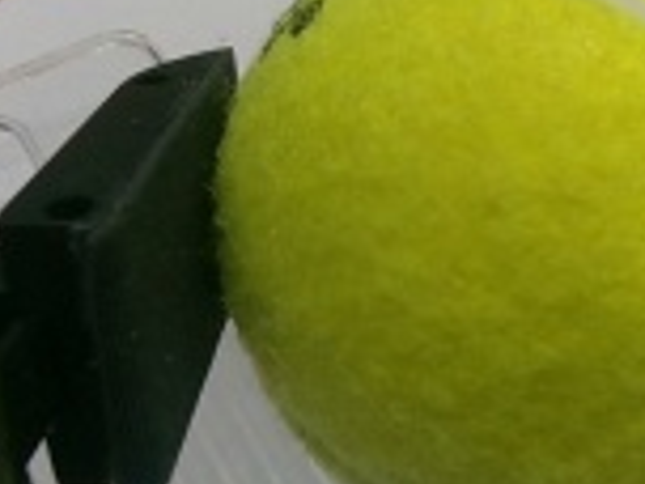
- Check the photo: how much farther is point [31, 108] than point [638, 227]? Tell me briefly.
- 25.1 cm more distance.
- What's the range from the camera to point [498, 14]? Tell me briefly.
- 7.5 cm from the camera.
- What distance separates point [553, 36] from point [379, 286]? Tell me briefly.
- 2.5 cm
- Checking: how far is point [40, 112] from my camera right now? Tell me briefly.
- 31.9 cm from the camera.
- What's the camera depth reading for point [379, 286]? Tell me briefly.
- 7.9 cm from the camera.
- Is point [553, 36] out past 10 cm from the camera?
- No
